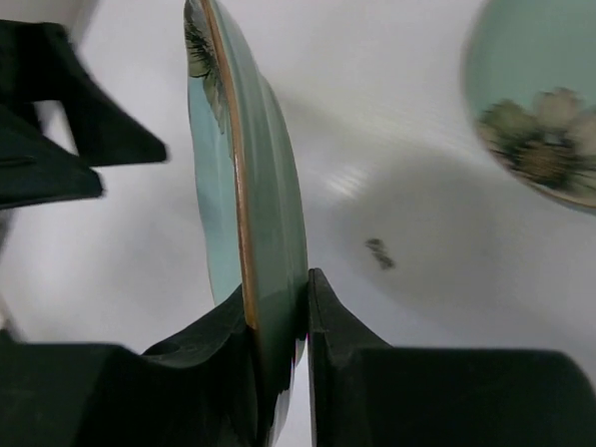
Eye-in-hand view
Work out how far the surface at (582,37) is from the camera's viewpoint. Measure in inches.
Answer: Around 10.1 in.
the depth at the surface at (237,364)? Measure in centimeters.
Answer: Around 7.3 cm.
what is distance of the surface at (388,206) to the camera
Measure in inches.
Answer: Around 12.5 in.
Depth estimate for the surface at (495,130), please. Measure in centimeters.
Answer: Around 26.9 cm.
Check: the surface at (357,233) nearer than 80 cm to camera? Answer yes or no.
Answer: Yes.
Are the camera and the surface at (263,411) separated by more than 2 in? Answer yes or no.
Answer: Yes.
